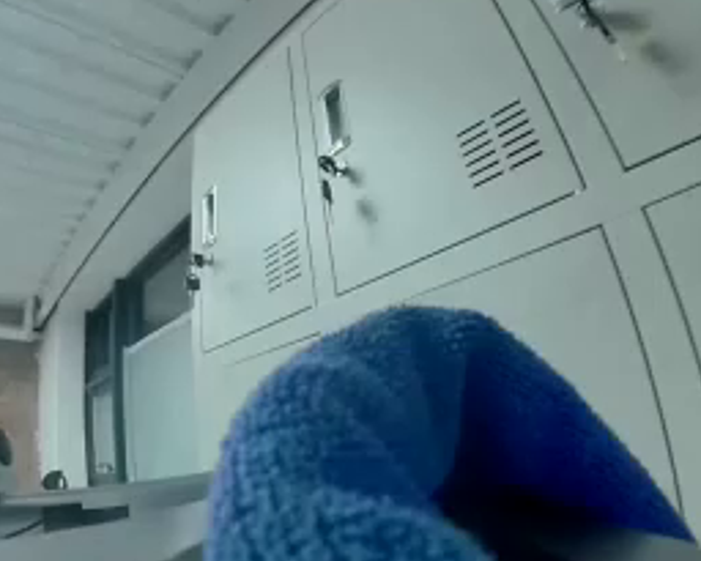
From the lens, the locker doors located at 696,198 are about 22.3 centimeters away.
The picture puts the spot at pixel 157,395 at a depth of 280.5 centimeters.
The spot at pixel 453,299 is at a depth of 34.3 centimeters.
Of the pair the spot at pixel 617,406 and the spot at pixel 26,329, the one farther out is the spot at pixel 26,329.
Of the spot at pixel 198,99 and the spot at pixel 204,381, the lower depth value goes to the spot at pixel 204,381.
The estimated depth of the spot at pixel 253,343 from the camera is 52.7 centimeters.
